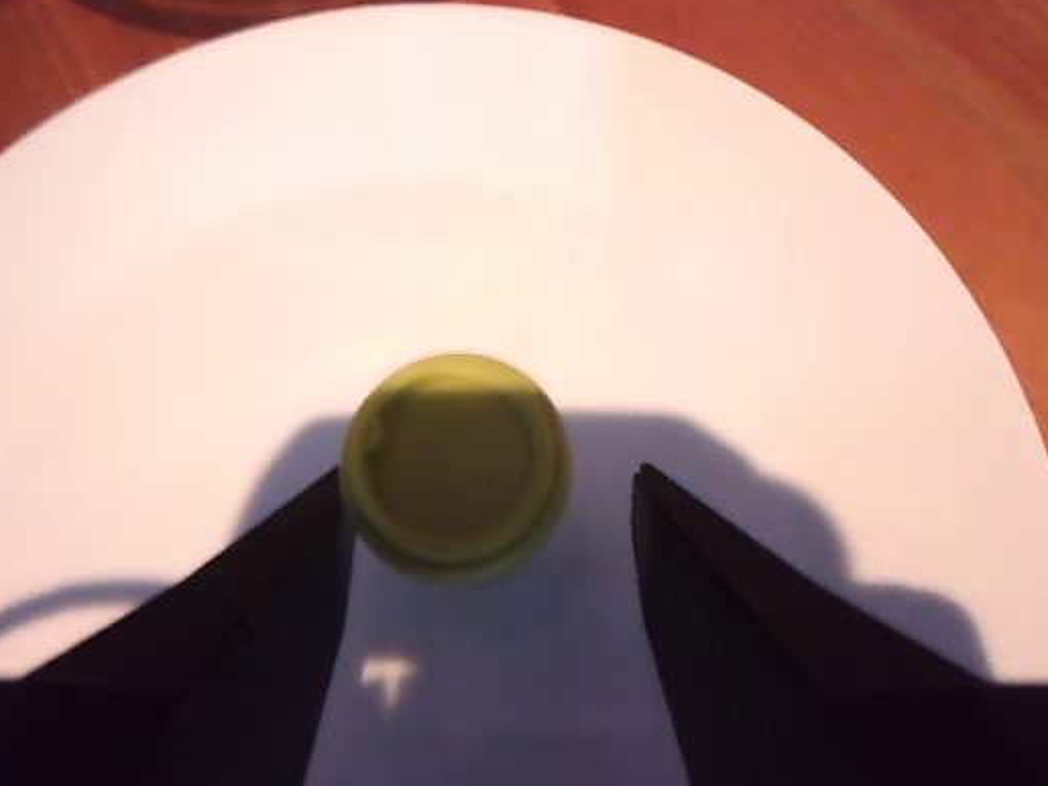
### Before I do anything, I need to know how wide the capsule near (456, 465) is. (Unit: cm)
3.0 centimetres.

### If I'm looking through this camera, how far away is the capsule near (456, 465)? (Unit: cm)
12.2 centimetres.

